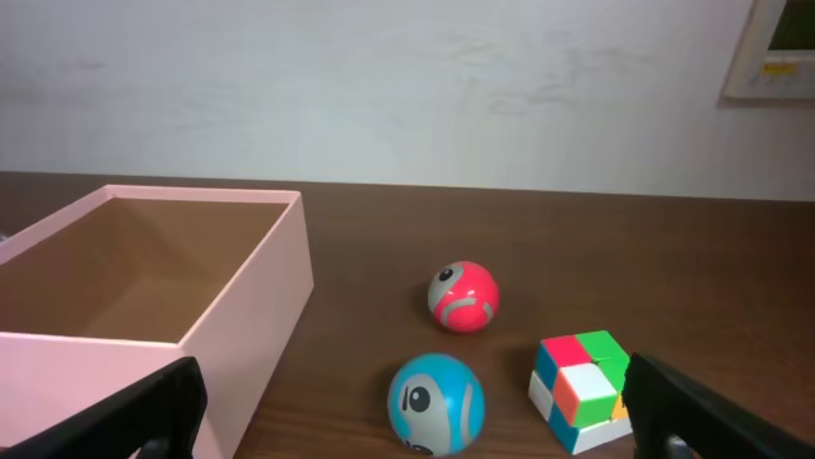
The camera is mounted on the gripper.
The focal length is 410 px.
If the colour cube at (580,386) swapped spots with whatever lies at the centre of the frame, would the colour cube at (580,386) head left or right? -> left
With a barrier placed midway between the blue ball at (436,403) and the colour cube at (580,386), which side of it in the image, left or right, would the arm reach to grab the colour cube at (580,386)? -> right
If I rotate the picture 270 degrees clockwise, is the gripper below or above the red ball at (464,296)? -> below
